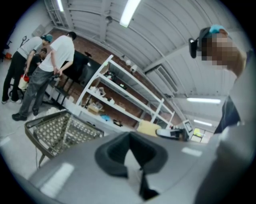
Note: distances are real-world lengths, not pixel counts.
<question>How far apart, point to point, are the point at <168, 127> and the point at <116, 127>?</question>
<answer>2224 mm</answer>
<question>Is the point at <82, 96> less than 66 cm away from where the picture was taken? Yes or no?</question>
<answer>No</answer>
